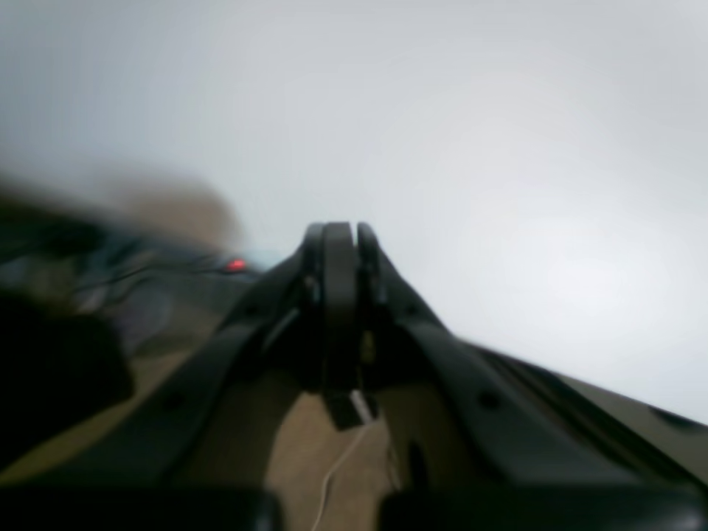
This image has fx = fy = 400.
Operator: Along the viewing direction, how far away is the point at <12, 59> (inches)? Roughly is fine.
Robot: 6 in
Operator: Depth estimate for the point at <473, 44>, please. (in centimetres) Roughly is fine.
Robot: 17 cm
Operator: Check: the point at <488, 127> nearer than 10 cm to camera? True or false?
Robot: false
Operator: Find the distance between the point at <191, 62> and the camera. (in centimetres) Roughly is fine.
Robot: 17 cm
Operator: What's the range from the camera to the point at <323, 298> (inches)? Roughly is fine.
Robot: 4 in
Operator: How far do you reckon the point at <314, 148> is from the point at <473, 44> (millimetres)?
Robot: 78 mm
